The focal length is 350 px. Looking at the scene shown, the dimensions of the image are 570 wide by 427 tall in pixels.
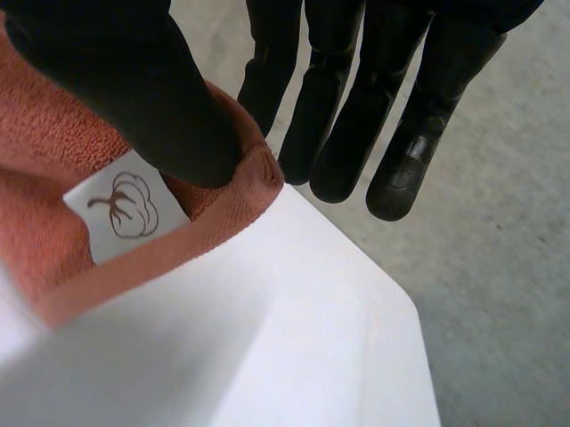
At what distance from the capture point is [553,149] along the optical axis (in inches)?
22.93

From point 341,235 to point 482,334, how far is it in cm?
34.8

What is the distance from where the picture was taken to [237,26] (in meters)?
0.656

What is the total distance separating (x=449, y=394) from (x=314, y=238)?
0.502 meters

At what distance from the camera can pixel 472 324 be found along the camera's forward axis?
69.6 centimetres

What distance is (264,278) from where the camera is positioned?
37.4cm

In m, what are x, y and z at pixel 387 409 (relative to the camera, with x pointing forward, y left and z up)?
(0.364, -0.111, -0.209)

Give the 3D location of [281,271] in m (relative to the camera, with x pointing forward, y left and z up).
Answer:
(0.411, 0.000, -0.071)

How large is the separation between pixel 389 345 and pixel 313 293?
0.145 metres

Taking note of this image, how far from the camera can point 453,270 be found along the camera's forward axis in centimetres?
67.8

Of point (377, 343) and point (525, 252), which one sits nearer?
point (377, 343)

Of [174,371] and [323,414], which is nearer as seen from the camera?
[174,371]

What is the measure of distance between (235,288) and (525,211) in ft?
1.841

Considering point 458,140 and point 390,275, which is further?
point 390,275

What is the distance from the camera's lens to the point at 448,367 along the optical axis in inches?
28.88

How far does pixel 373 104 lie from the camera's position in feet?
0.433

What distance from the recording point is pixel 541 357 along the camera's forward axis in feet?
2.225
